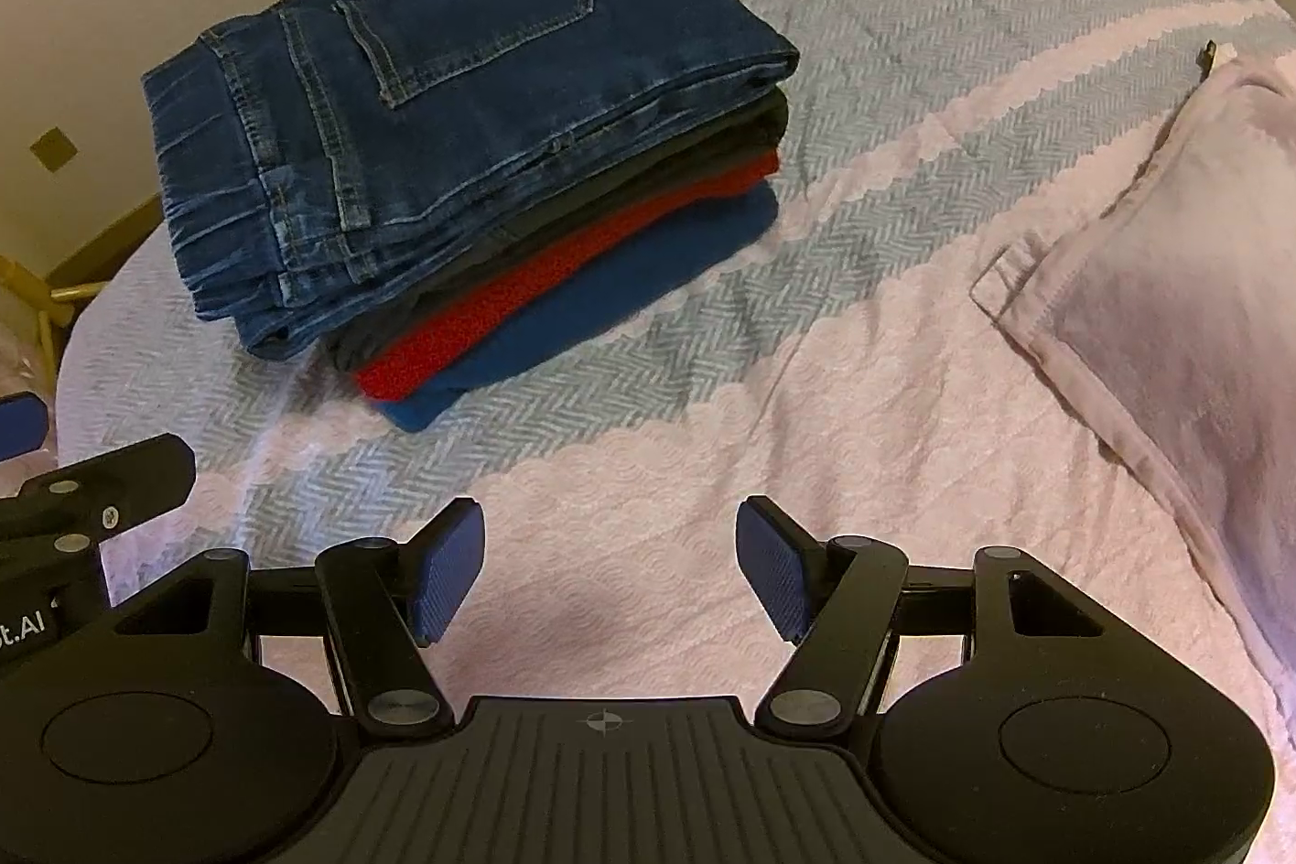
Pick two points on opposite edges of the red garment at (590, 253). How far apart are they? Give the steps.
Actual size ≈ 23.4 cm
Edge pixels: (361, 391), (720, 175)
Size in pixels = √((720 − 361)² + (391 − 175)²) = 419 px
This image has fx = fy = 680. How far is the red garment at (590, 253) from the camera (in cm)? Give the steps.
Distance = focal length × actual size ÷ size in pixels = 680 × 23.4 ÷ 419 = 38.0 cm
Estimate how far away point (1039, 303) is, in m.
0.377
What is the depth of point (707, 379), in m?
0.406
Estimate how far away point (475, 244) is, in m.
0.310
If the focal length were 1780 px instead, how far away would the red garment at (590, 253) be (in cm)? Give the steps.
Distance = focal length × actual size ÷ size in pixels = 1780 × 23.4 ÷ 419 = 99.4 cm
